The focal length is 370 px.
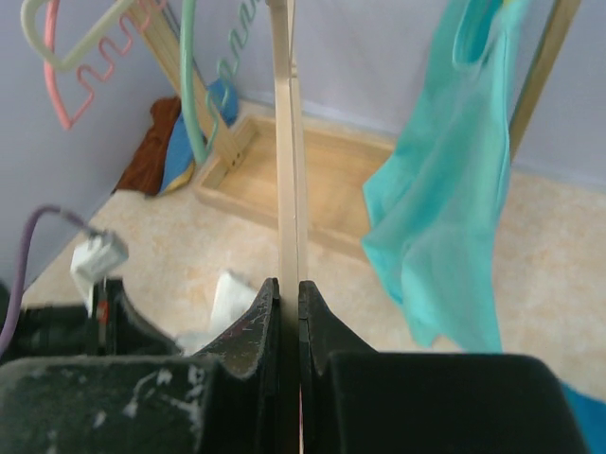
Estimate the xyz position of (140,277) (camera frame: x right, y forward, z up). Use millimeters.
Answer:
(-329, 748, -96)

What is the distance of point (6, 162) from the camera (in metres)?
0.714

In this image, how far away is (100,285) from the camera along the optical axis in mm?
364

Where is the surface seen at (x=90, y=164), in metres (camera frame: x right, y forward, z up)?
(-0.498, 0.862, 0.155)

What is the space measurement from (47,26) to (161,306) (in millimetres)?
480

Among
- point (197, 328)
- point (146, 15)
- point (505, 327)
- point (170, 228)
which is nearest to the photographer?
point (146, 15)

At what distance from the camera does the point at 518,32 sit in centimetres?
22.3

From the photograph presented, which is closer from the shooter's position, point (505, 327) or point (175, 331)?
point (505, 327)

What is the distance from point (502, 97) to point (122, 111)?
0.894 metres

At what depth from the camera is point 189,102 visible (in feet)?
1.092

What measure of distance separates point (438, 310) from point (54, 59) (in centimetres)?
47.4

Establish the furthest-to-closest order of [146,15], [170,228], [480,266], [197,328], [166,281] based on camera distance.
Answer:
[170,228] → [166,281] → [197,328] → [146,15] → [480,266]

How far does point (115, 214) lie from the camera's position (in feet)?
2.797

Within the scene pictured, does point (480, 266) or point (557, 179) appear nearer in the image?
point (480, 266)

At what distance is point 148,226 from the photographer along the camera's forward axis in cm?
81.5

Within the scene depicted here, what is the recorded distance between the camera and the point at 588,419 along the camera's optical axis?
0.412m

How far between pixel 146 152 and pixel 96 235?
61.7 centimetres

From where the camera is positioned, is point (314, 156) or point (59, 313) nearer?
point (59, 313)

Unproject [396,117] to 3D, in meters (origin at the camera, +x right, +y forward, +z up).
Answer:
(0.209, 0.831, 0.253)

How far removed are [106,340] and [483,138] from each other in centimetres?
37.7

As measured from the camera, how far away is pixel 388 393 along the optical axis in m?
0.035

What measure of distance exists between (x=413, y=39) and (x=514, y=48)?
1.662 ft

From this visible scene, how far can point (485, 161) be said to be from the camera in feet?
0.759
